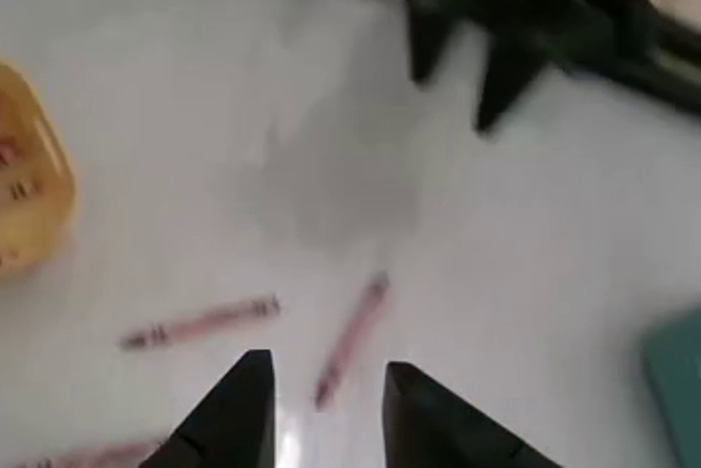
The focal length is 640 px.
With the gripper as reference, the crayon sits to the right.
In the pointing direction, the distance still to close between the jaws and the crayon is 10.3 inches.
